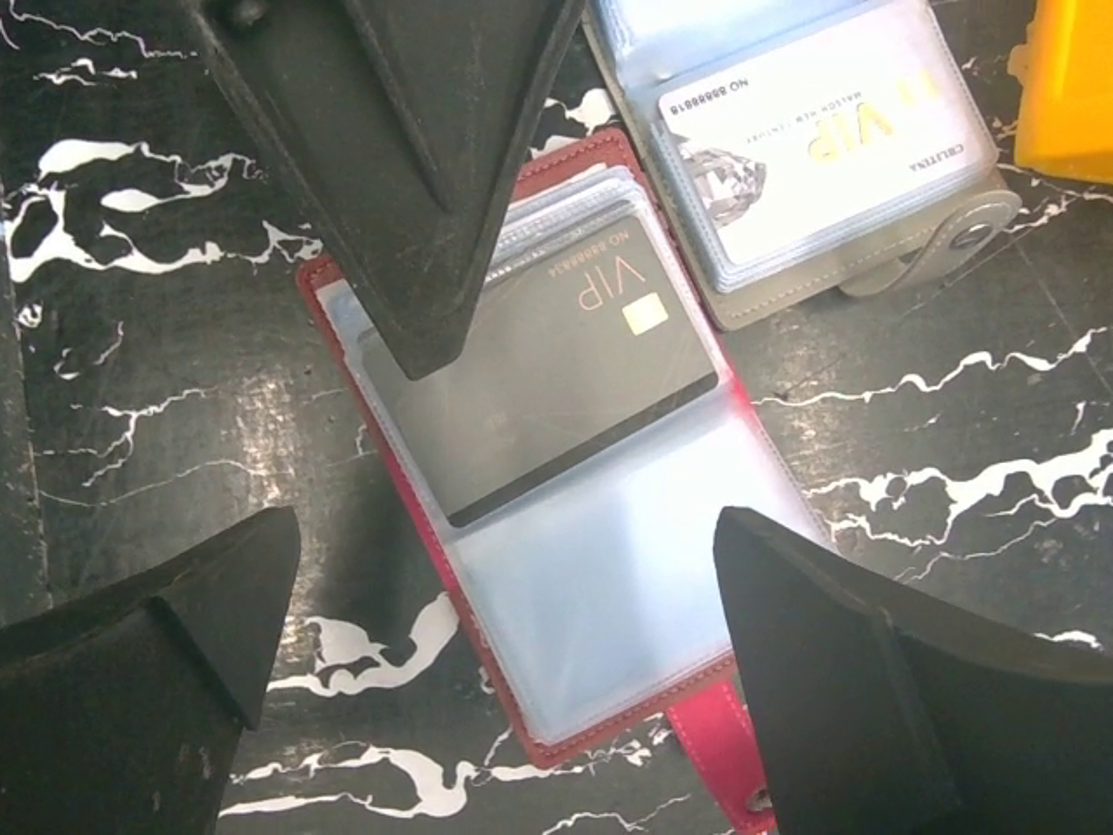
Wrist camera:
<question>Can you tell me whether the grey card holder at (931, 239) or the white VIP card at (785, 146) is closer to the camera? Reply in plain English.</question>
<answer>The grey card holder at (931, 239) and the white VIP card at (785, 146) differ in depth, and the closer of them is the grey card holder.</answer>
